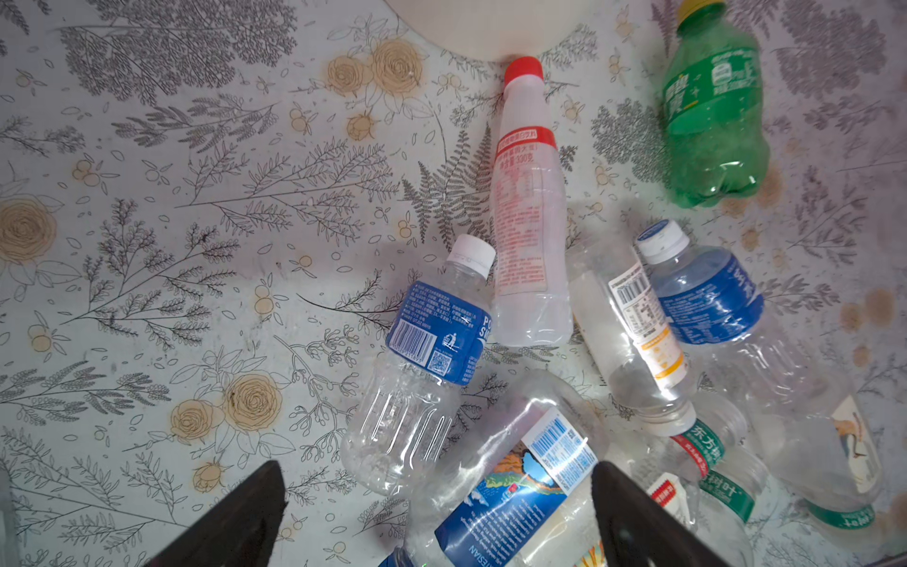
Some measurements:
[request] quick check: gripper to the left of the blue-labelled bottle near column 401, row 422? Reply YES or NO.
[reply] NO
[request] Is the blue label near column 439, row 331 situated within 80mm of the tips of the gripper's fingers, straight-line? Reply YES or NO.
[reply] NO
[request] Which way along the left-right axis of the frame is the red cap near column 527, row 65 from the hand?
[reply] Right
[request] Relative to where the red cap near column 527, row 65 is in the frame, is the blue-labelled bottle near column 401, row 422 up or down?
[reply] Down
